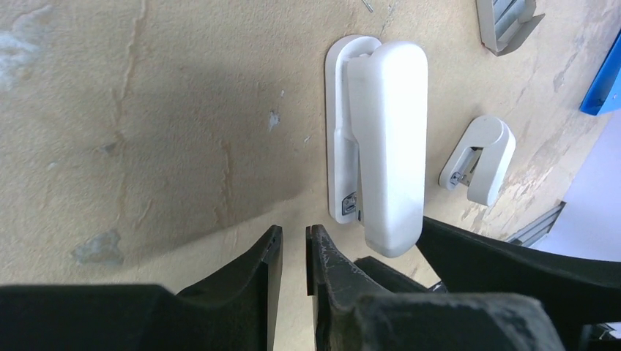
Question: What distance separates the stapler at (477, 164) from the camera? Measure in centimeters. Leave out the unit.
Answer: 24.3

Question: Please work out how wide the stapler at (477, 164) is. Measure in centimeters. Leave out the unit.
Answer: 4.0

